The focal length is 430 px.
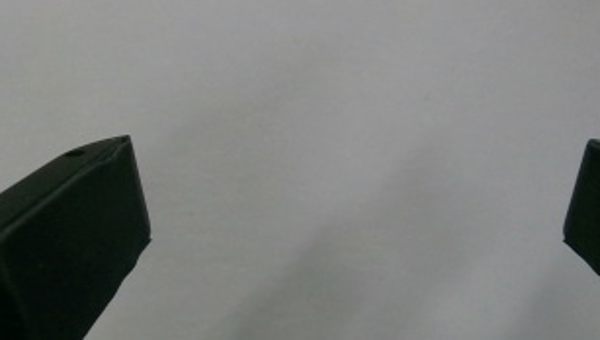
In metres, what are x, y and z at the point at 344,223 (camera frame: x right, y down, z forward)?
(0.017, 0.020, 0.156)

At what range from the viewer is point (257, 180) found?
16.7 centimetres

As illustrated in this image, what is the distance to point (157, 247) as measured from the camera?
15.8 cm

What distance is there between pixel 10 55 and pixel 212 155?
10.9 cm

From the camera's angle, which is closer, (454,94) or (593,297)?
(593,297)

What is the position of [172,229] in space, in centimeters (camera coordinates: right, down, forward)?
(-4.7, 2.2, 16.0)

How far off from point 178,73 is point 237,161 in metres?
0.052

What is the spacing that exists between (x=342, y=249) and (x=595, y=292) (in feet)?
0.293

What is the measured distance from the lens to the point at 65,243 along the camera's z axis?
6.9cm

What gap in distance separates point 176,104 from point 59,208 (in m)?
0.122

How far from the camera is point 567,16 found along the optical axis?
7.50 inches

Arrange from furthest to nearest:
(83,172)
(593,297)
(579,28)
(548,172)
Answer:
1. (579,28)
2. (548,172)
3. (593,297)
4. (83,172)

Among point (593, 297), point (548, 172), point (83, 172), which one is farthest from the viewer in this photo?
point (548, 172)

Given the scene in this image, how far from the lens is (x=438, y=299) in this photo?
14.1 cm

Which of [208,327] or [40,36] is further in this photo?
[40,36]

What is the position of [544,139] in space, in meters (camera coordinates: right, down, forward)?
(0.099, -0.012, 0.165)

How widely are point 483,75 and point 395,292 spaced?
0.102m

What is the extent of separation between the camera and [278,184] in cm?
16.5

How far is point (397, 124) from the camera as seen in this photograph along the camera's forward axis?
6.81 inches

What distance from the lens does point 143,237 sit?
9.0 cm

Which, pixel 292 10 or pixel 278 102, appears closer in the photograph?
pixel 278 102

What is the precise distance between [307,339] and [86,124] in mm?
126

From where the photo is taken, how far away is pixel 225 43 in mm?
197
